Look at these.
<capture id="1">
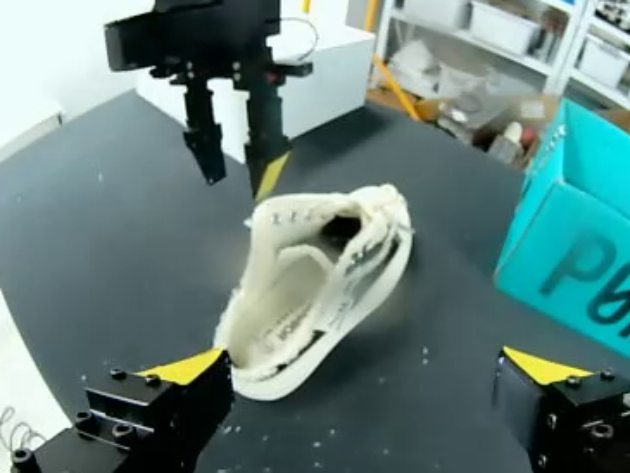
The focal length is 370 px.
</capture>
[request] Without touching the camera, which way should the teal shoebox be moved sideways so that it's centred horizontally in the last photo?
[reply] left
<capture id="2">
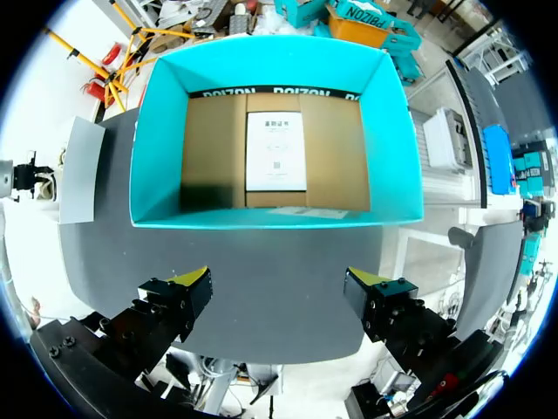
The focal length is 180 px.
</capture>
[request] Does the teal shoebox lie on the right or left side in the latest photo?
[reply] left
